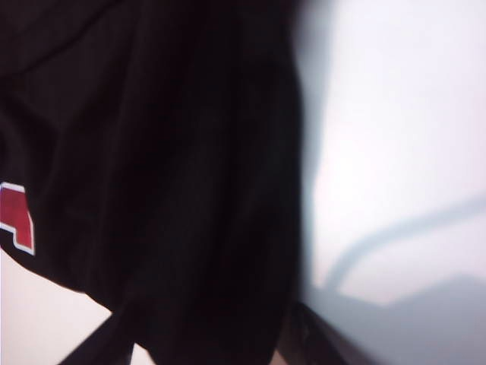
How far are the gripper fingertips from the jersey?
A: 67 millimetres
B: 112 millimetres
A
